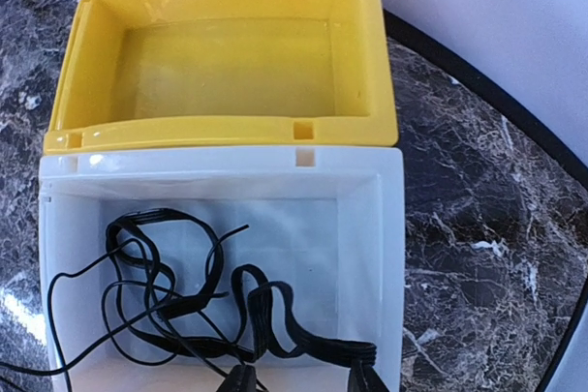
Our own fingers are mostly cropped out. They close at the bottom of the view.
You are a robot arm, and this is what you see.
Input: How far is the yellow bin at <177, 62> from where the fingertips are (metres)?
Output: Approx. 0.191m
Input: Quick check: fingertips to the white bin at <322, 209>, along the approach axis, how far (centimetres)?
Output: Approx. 10.7cm
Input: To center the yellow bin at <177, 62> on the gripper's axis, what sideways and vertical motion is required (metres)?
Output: 0.080m left and 0.092m up
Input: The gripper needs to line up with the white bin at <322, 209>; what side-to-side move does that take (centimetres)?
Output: 1.1cm right
